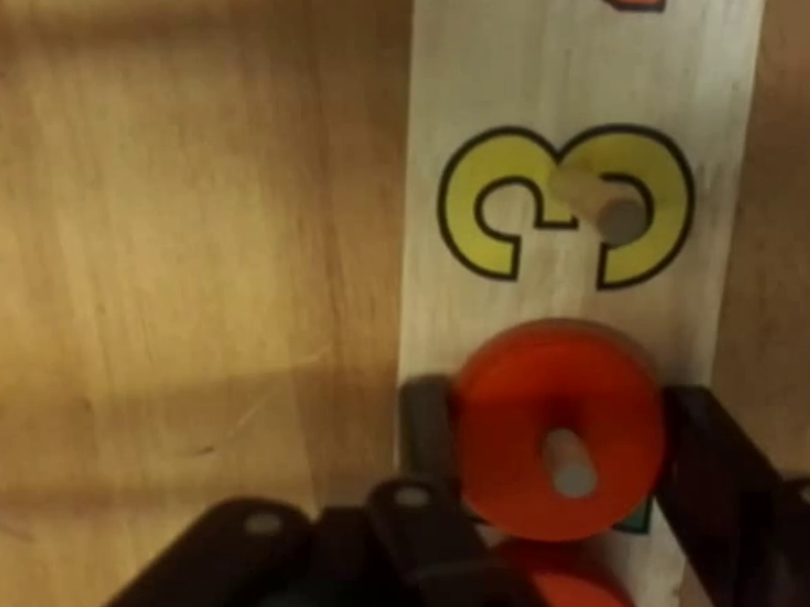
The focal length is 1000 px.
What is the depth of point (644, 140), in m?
0.168
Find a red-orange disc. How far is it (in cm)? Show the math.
Position in the image: (557, 377)
Edge pixels: (560, 321), (560, 540)
Size in pixels = 540 - 321 = 219 px
Actual size ≈ 3.8 cm
Distance = focal length × actual size / size in pixels = 1000 × 3.8 / 219 = 17.4 cm
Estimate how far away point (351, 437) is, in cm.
18.5
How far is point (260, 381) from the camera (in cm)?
18.1
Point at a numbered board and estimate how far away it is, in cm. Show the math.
Position in the image: (587, 33)
Edge pixels: (411, 90), (749, 105)
Size in pixels = √((749 - 411)² + (105 - 90)²) = 338 px
Actual size ≈ 5.6 cm
Distance = focal length × actual size / size in pixels = 1000 × 5.6 / 338 = 16.6 cm
